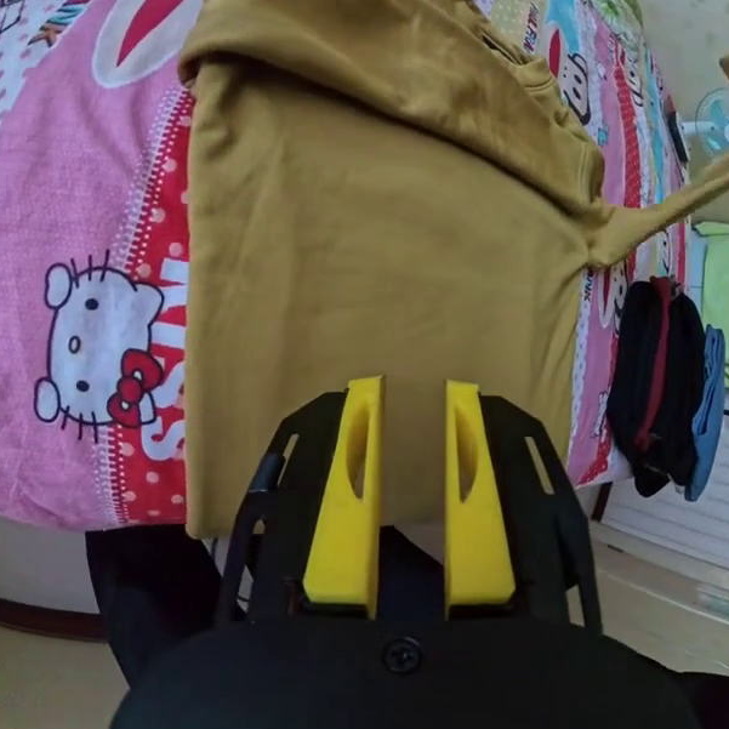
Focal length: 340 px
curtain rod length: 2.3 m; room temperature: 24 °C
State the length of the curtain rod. 2.3 m
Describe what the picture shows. A gripper with two fingers is held over a long-sleeved garment spread out on a colourful cartoon-patterned bedcover.
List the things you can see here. A mustard-yellow long-sleeved top, a pink Hello Kitty bedcover, a black gripper with yellow fingers, a small fan, and some dark and blue folded clothes.
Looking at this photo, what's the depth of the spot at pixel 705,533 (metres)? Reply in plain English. About 1.406 meters from the camera.
